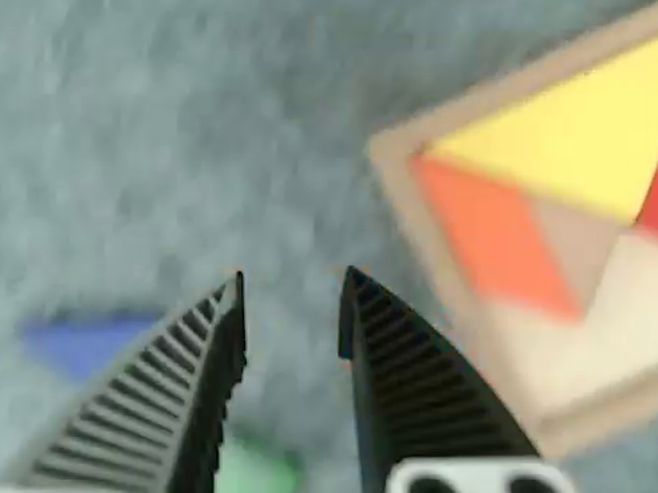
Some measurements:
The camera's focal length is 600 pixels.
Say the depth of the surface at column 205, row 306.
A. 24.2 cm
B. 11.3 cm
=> B
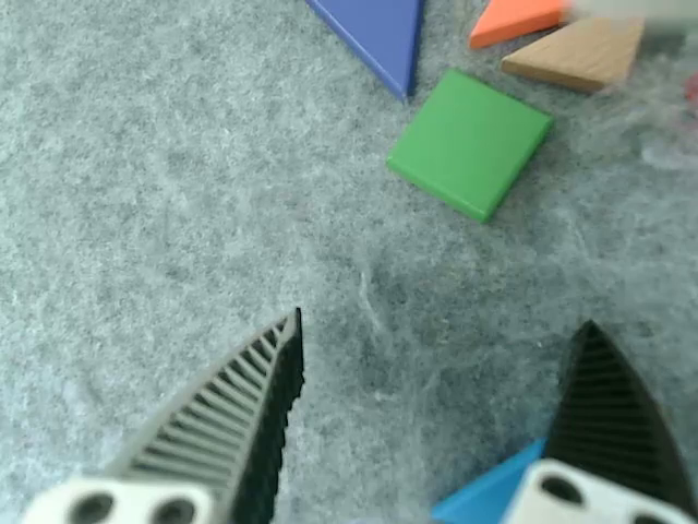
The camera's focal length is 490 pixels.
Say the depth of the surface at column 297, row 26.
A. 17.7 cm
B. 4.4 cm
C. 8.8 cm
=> A
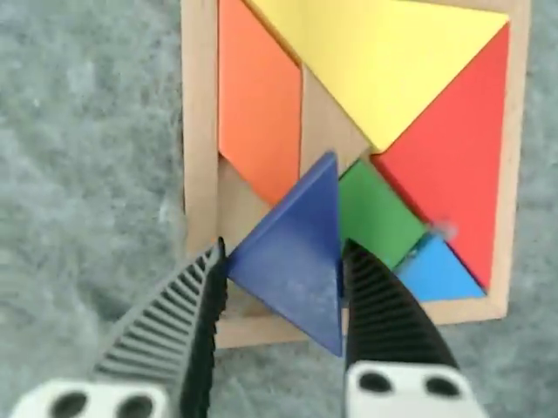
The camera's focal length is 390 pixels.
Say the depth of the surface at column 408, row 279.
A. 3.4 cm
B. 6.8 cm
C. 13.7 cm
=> C
